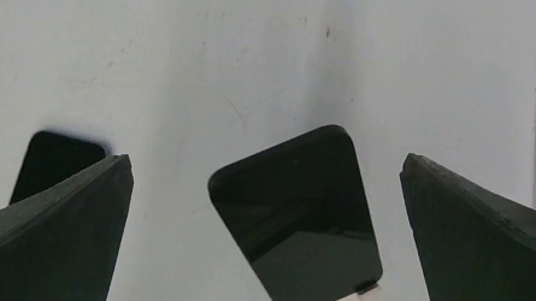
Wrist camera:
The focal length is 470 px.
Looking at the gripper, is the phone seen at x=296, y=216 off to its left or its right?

right

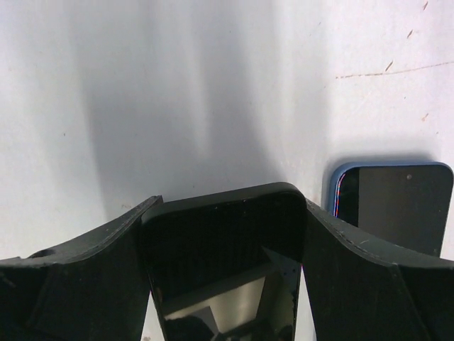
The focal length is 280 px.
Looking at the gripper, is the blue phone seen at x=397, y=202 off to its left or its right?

right

